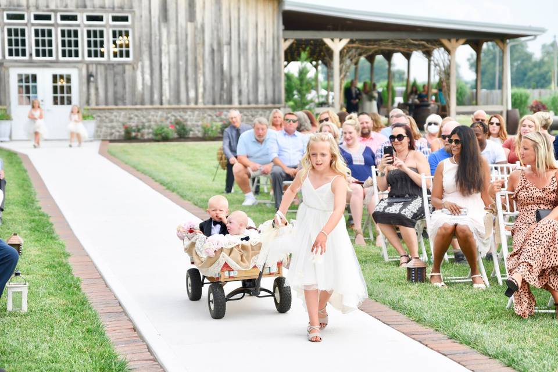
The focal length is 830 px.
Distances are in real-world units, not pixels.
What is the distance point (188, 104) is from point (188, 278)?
1990 cm

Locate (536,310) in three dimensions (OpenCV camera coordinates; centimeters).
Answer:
(190, 92, 609)

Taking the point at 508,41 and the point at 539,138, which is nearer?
the point at 539,138

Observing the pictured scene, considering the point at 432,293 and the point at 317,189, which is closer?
the point at 317,189

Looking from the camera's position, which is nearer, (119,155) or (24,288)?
(24,288)

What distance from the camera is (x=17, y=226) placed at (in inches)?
400

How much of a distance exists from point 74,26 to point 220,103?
199 inches

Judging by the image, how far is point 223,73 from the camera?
26234 millimetres

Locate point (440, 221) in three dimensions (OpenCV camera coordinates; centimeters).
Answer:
(140, 31, 714)

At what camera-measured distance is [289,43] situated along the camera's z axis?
26.3 m

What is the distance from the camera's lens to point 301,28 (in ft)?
98.4

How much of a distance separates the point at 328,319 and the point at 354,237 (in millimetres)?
3904

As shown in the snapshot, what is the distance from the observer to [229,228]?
618 centimetres

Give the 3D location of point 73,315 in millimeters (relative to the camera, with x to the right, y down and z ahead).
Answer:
(-1500, 948, 6031)

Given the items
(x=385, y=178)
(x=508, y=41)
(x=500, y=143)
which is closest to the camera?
(x=385, y=178)

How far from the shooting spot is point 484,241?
7195 millimetres

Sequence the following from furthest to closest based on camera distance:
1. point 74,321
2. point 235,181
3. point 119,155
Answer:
point 119,155 → point 235,181 → point 74,321

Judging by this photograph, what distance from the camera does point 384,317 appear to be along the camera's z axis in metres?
6.09

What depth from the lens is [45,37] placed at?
977 inches

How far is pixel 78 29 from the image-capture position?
24.9 meters

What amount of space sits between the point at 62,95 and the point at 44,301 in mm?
19650

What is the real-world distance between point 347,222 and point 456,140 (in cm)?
345

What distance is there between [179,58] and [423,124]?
8370mm
